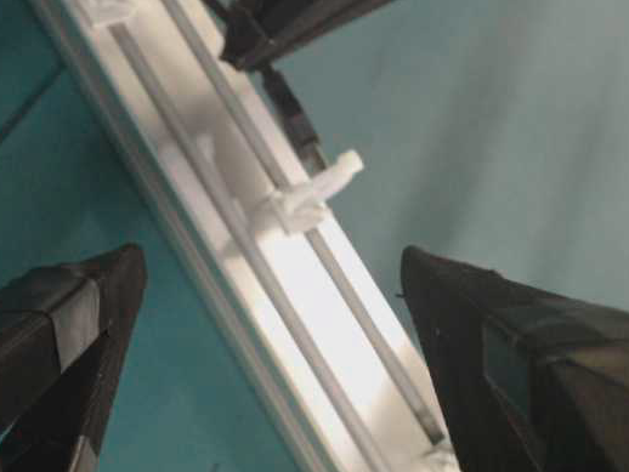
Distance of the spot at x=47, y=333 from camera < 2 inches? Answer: no
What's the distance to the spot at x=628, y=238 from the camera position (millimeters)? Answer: 447
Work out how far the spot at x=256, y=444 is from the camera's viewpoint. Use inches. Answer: 11.9
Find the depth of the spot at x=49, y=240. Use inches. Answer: 11.7
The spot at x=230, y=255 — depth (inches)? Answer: 11.7
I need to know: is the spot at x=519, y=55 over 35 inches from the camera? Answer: no
